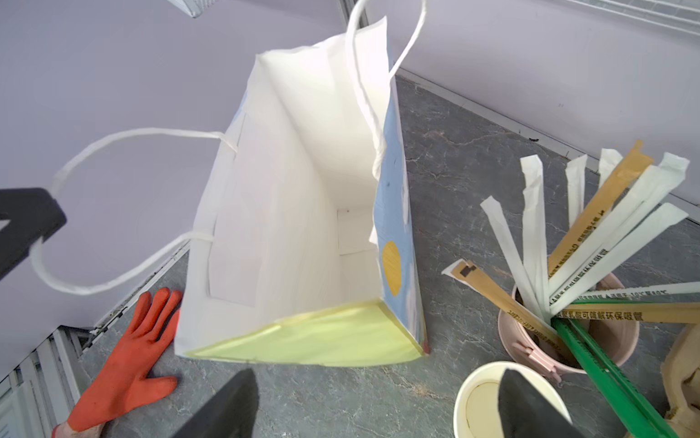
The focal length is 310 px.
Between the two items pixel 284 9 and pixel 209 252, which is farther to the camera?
pixel 284 9

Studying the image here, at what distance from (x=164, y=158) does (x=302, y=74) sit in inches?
14.10

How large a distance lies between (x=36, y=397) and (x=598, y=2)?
90.7 centimetres

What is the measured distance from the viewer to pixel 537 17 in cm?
35.8

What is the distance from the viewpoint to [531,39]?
14.95 inches

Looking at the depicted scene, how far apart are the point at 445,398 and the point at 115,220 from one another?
1.818 ft

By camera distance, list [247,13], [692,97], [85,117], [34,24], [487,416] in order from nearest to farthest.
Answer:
1. [487,416]
2. [692,97]
3. [34,24]
4. [85,117]
5. [247,13]

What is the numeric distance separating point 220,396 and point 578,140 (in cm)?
52.8

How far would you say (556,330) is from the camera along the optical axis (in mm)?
289

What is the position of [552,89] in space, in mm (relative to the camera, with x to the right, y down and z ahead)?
(285, -171, 404)

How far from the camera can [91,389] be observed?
0.453m

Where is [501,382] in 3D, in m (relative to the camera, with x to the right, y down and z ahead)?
(0.047, 0.047, 0.091)

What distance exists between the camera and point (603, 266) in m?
0.234

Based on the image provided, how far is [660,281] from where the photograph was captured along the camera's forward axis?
32.2cm

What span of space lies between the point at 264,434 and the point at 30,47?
0.495m

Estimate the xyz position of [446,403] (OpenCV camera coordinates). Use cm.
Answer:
(11.2, 19.7, 34.5)

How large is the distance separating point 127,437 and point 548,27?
743 millimetres

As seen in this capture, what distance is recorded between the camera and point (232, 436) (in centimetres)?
8.5

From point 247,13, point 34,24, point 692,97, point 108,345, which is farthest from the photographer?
point 108,345

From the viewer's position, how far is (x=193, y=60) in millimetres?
479

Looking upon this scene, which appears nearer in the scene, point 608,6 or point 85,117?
point 608,6

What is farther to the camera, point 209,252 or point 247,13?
point 247,13

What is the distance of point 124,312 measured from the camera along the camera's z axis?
55.0 cm
